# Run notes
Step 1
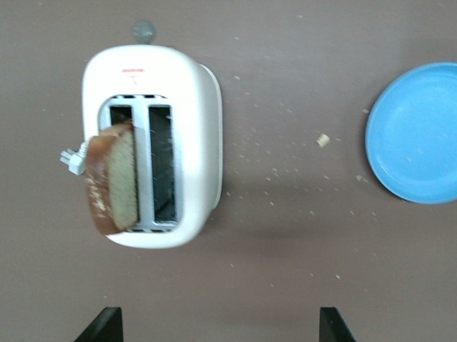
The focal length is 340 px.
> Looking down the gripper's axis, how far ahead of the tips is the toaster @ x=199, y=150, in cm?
Approximately 20 centimeters.
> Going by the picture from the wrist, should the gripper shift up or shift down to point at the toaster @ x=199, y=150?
Should be up.
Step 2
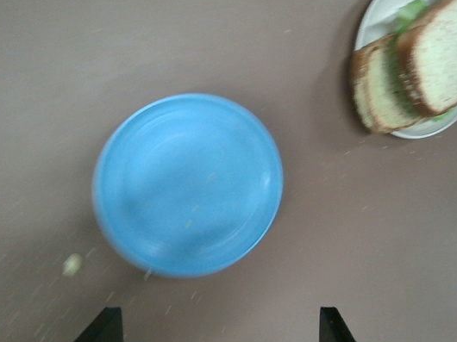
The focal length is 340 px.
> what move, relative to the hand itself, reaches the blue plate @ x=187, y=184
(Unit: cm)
The move is 5 centimeters to the left, 5 centimeters up and 21 centimeters forward.
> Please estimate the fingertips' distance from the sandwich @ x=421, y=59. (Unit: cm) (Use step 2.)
33 centimeters in a straight line.
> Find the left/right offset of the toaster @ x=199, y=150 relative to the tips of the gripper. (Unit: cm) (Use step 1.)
It's 4 centimeters to the left.
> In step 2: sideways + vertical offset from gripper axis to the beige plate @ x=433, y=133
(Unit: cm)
Go 26 centimeters to the right and 11 centimeters up.
